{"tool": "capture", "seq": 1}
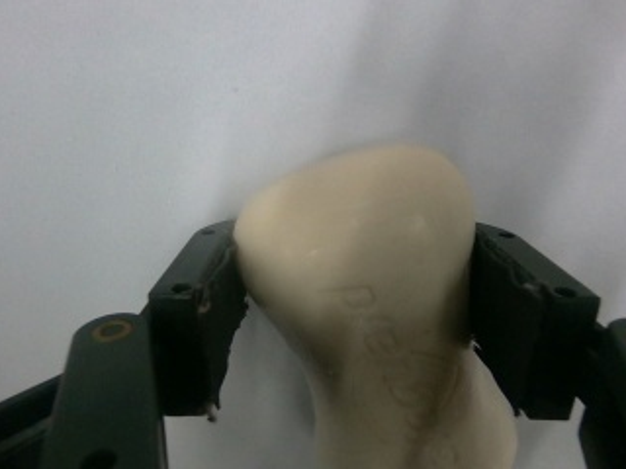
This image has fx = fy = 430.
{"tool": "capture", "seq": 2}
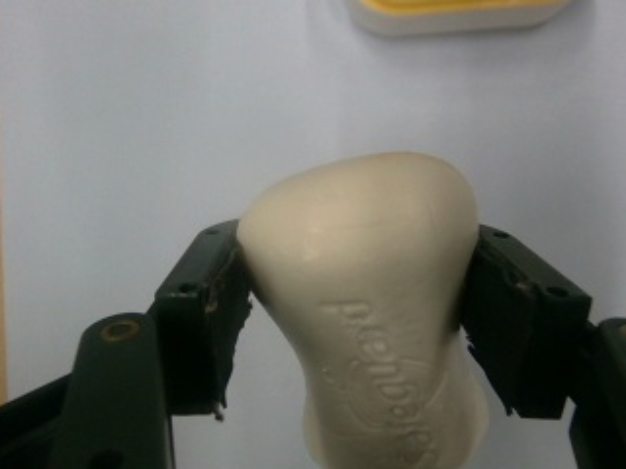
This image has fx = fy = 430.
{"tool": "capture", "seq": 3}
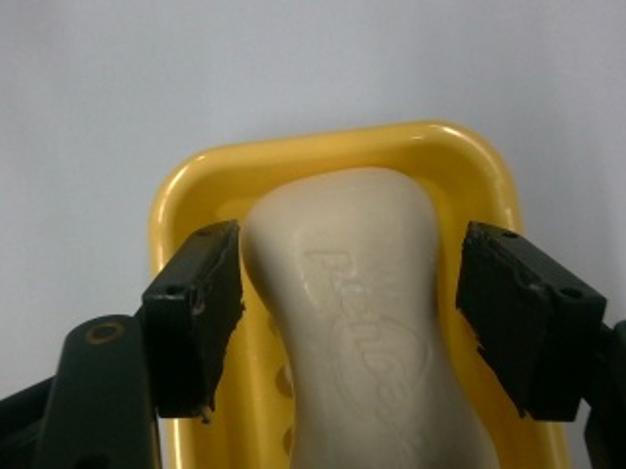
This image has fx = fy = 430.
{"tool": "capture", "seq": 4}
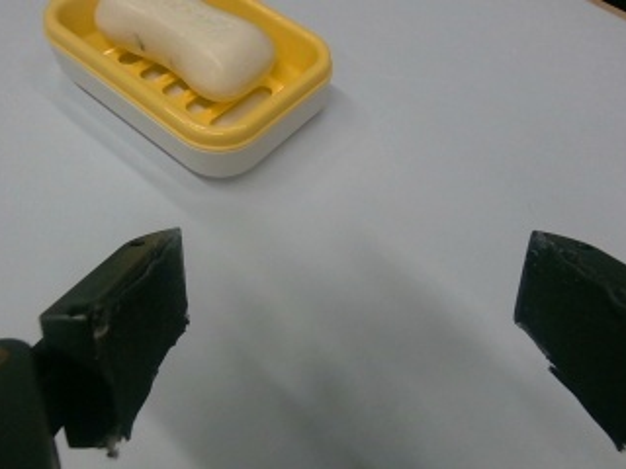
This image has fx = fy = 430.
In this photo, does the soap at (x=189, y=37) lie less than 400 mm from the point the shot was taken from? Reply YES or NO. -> YES
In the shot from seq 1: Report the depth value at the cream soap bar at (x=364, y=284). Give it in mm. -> 74 mm
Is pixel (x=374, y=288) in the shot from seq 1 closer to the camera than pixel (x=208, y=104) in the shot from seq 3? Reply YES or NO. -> YES
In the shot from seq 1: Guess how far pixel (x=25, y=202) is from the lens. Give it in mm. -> 104 mm
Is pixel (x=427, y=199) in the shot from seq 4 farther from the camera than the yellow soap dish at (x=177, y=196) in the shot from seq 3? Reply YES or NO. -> YES
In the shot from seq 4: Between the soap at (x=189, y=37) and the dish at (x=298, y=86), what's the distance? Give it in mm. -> 57 mm
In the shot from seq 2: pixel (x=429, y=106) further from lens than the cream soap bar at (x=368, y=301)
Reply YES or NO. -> YES
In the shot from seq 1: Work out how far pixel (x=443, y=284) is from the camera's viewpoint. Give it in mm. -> 79 mm
